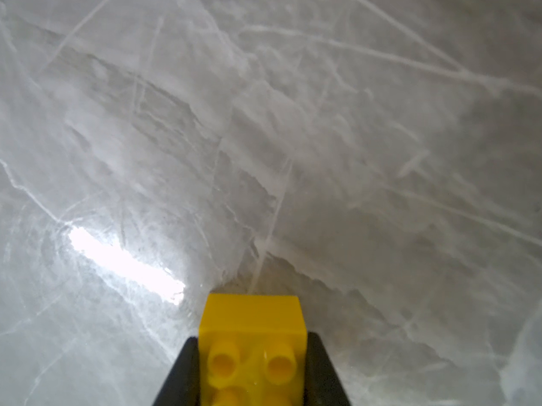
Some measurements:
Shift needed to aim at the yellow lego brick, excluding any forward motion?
0.004 meters right and 0.019 meters up.

